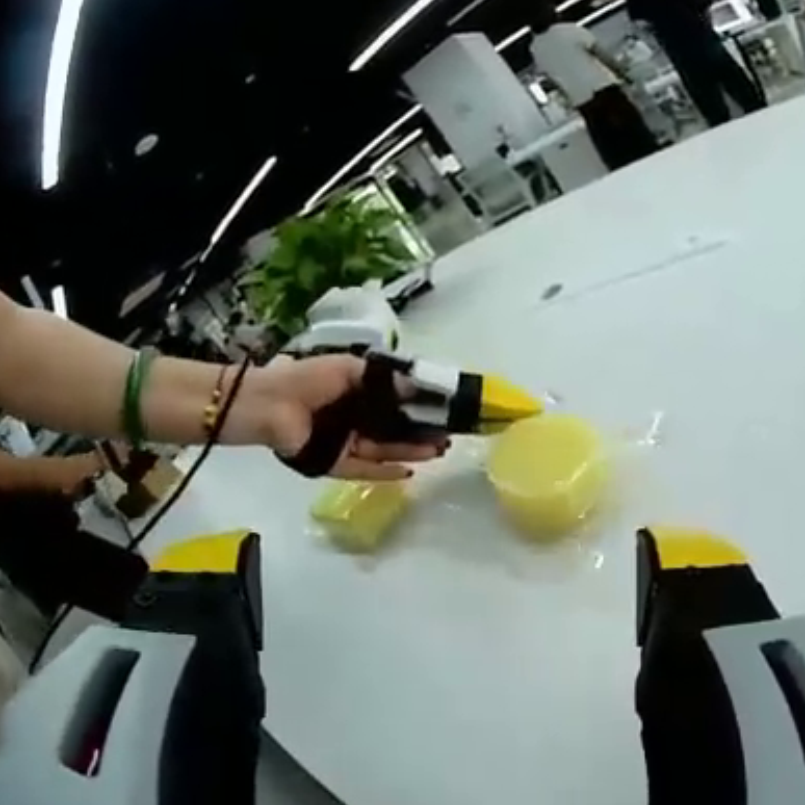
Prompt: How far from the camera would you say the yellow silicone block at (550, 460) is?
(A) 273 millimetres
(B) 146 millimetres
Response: A

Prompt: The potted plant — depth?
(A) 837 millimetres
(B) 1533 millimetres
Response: A

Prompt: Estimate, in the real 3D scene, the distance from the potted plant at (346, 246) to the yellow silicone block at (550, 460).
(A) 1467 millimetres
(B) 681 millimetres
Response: B

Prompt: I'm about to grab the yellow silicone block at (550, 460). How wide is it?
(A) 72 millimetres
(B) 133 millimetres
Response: A

